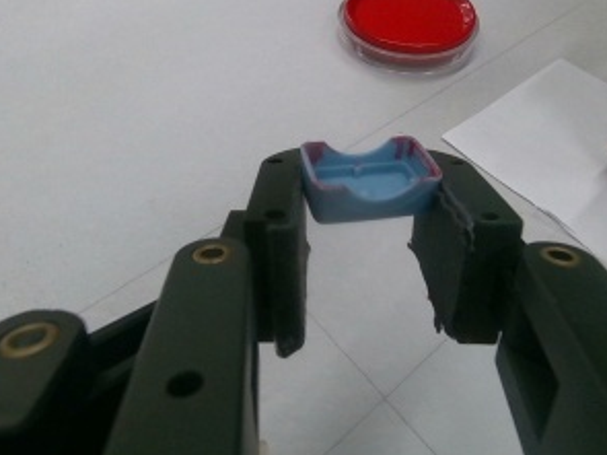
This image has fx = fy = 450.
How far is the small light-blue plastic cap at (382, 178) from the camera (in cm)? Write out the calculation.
Physical size ≈ 2.5 cm
Edge pixels: (305, 184), (440, 175)
Apparent size = sqrt((440 - 305)^2 + (184 - 175)^2) = 135 px
Distance = focal length * physical size / apparent size = 450 * 2.5 / 135 = 8.3 cm
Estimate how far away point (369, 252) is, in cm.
17.9
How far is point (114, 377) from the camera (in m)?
0.063
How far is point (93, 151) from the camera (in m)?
0.205
